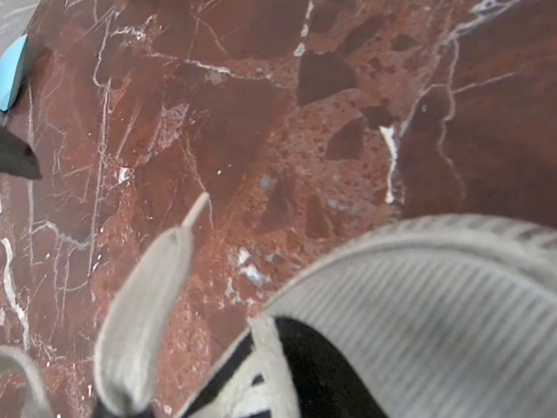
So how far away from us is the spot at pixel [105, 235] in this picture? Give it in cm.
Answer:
26.5
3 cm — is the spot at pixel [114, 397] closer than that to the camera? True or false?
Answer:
False.
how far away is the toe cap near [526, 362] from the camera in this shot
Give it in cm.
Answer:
10.8
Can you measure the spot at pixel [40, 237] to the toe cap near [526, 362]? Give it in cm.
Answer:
28.6
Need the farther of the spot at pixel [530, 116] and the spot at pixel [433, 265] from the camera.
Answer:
spot at pixel [530, 116]
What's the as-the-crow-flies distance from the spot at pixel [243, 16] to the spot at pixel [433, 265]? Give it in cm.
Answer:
17.7
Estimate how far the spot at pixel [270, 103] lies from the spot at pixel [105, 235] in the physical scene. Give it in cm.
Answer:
11.7
